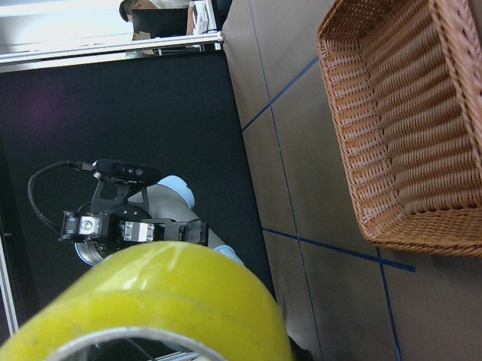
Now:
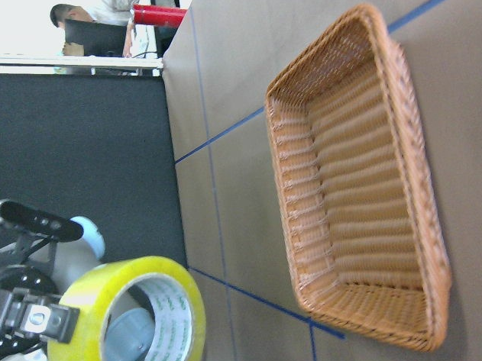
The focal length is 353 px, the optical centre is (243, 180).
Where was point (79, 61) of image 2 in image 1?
[146, 44]
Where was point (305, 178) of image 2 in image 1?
[362, 114]
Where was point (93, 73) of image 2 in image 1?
[160, 54]
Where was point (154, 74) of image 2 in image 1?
[216, 48]
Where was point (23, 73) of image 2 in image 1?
[101, 62]
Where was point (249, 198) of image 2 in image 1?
[313, 149]
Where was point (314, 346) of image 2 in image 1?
[385, 283]
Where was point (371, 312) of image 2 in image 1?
[436, 232]
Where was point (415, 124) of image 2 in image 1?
[471, 33]
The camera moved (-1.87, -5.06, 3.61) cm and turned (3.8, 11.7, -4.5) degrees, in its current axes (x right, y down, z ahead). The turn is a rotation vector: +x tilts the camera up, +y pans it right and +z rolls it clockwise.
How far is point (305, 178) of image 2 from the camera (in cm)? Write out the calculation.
Same point in image 1: (362, 114)
Lens distortion: small
Without the rotation = (362, 114) rotated by (-3.8, -11.7, 4.5) degrees = (289, 147)
Parallax in y = 147 - 178 = -31 px
Pixels from centre = 147 - 180 = -33 px
Depth = (focal length * move down - pixels from centre * move ahead) / parallax = (353 * (-5.06) - (-33) * 3.61) / (-31) = (-1786.18 - (-119.13)) / (-31) = -1667.05 / (-31) = 53.8 cm
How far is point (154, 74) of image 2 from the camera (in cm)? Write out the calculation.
Same point in image 1: (216, 48)
Lens distortion: small
Without the rotation = (216, 48) rotated by (-3.8, -11.7, 4.5) degrees = (153, 66)
Parallax in y = 66 - 74 = -8 px, too small to triangulate
Estimated depth ≈ 138.9 cm
